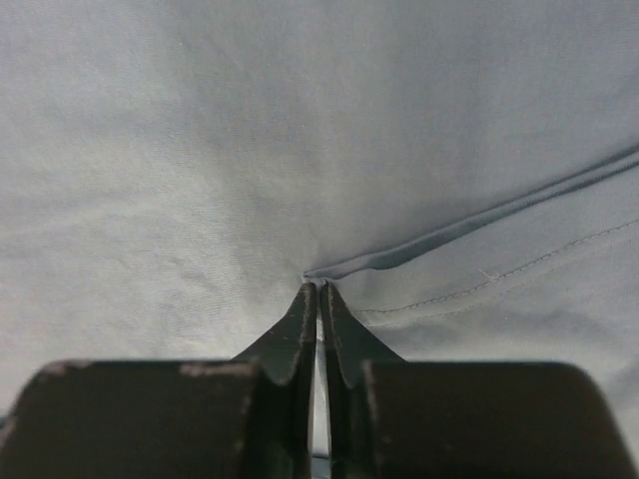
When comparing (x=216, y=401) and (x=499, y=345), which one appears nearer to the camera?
(x=216, y=401)

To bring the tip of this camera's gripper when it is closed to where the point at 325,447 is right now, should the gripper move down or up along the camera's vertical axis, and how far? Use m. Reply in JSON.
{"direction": "down", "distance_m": 0.080}

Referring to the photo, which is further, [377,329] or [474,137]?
[377,329]

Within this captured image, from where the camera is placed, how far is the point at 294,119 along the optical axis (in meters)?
0.127

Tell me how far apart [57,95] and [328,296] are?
4.74 inches

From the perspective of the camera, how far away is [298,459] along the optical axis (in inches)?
2.64

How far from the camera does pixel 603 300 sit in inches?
5.32

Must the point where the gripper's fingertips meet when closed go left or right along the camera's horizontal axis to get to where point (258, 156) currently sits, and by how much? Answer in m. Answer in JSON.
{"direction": "left", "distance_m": 0.021}

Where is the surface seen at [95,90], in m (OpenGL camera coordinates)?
(-0.080, 0.054, -0.135)

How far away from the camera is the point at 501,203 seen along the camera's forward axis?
12.7cm

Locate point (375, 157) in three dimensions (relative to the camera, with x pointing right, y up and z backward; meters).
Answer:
(0.017, 0.028, -0.128)

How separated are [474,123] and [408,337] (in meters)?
0.083

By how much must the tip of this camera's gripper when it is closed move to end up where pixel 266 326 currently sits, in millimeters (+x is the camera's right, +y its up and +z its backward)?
(-22, -16, -16)

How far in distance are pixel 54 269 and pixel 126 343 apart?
0.151ft

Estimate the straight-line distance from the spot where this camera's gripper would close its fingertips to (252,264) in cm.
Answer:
2.9

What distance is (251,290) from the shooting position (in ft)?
0.519

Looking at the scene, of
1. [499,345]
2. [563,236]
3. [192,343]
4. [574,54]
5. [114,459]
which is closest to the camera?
[114,459]

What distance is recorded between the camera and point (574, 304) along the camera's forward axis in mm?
137

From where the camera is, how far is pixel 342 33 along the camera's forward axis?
0.115 meters

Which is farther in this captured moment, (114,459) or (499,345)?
(499,345)

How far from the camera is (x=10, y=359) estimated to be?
20.5 cm

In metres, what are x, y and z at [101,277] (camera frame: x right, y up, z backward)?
(-0.097, -0.015, -0.170)

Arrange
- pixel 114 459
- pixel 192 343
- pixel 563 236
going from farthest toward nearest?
pixel 192 343
pixel 563 236
pixel 114 459

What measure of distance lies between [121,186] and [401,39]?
11.3cm

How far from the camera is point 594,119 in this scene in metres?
0.112

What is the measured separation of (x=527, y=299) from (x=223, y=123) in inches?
4.87

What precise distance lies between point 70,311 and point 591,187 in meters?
0.217
